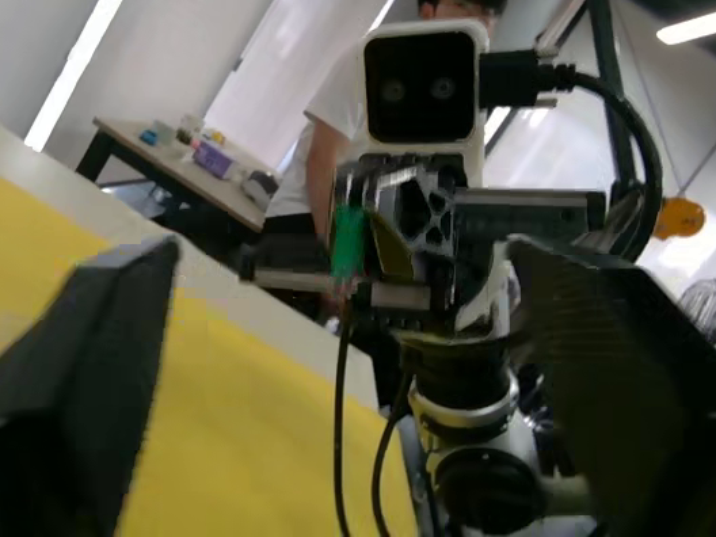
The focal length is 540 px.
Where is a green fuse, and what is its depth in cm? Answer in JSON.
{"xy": [349, 251], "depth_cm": 11.8}
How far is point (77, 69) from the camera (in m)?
1.321
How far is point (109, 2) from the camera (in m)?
1.309
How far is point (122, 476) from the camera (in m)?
0.076
